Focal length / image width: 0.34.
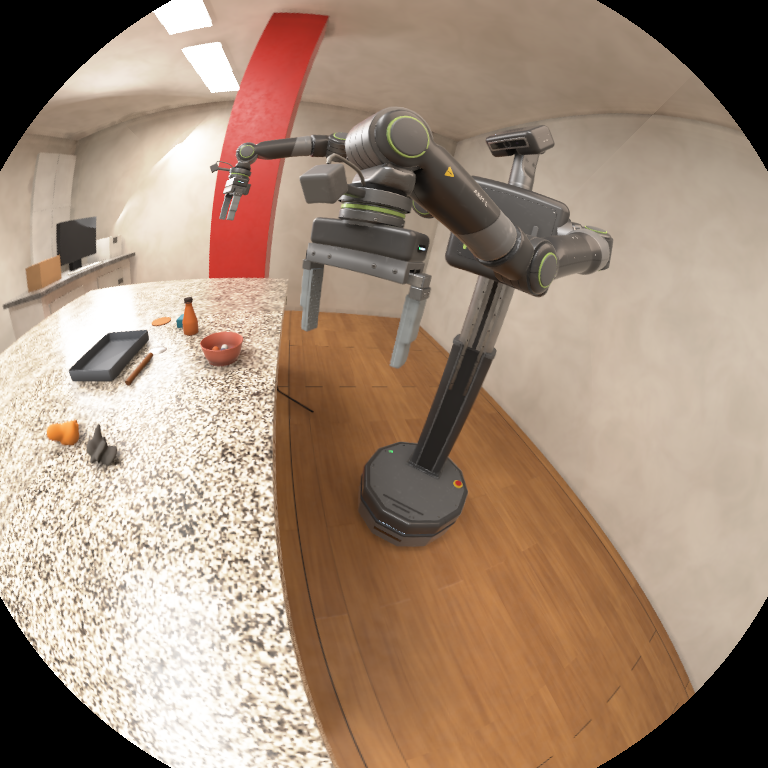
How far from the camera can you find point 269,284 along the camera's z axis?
125.8cm

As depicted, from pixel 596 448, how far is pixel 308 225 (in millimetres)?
3827

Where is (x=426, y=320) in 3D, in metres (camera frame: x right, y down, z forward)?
(0.625, -0.934, 3.780)

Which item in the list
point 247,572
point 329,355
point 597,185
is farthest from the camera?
point 329,355

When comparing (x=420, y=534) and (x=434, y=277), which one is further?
(x=434, y=277)

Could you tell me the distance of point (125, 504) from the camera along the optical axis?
221 mm

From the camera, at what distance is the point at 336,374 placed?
90.74 inches

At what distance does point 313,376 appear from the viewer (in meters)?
2.20

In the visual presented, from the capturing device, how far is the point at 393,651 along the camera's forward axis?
66.1 cm

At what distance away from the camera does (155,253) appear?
2304mm

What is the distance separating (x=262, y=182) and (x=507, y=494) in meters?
2.52

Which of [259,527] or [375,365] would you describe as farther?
[375,365]

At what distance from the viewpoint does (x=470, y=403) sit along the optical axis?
0.98 metres

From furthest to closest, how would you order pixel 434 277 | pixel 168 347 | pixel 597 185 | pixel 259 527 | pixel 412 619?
pixel 434 277, pixel 597 185, pixel 412 619, pixel 168 347, pixel 259 527

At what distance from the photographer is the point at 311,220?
286.9 centimetres

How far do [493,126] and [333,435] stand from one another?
370.3cm

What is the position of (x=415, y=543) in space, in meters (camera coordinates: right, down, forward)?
(0.146, 0.738, 1.066)

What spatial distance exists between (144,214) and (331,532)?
13.861ft

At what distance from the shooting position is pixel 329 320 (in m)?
3.40

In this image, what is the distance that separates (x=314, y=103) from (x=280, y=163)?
2.24 metres

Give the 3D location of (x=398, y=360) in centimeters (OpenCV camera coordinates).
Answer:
(1.4, -2.3, 25.9)

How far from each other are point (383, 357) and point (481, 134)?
10.600ft

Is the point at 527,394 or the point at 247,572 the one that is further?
the point at 527,394
